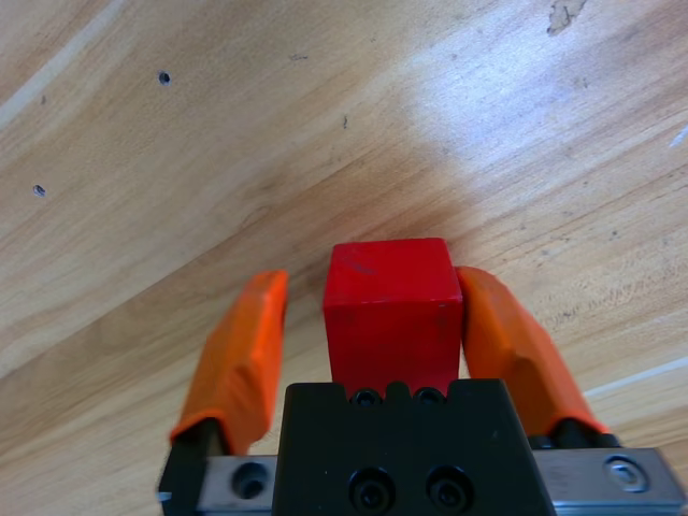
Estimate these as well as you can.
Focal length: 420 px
[request] For this image, determine the depth of the spot at pixel (183, 395). Use cm.
[reply] Looks like 20 cm.
[request] What's the z-distance of the spot at pixel (135, 323) from the camera? Use cm.
[reply] Depth: 18 cm.
[request] Estimate the distance between the camera and the spot at pixel (590, 430). Use cm.
[reply] Roughly 8 cm.
[request] Camera distance of the spot at pixel (605, 495)? Use cm.
[reply] 7 cm or so.
[request] Along the viewing direction, how far away is the spot at pixel (466, 74)? Use cm.
[reply] 13 cm.
[request] Figure out the depth difference between the spot at pixel (36, 328) and the closer spot at pixel (311, 225)
Use cm.
[reply] Around 3 cm deeper.
